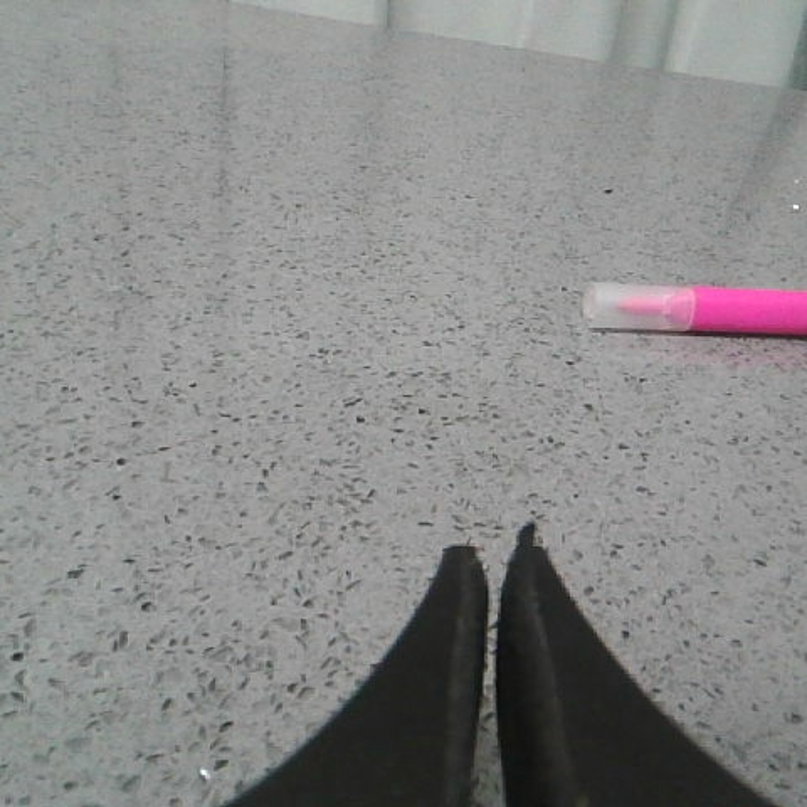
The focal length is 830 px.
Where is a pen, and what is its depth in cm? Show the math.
Position in the image: (762, 310)
Endpoints: (759, 335), (761, 288)
Size in pixels = √((761 - 759)² + (335 - 288)²) = 47 px
True size ≈ 1.7 cm
Depth = focal length × true size / size in pixels = 830 × 1.7 / 47 = 30.0 cm
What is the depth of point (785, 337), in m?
0.300
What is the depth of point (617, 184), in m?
0.400
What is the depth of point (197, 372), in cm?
22.6
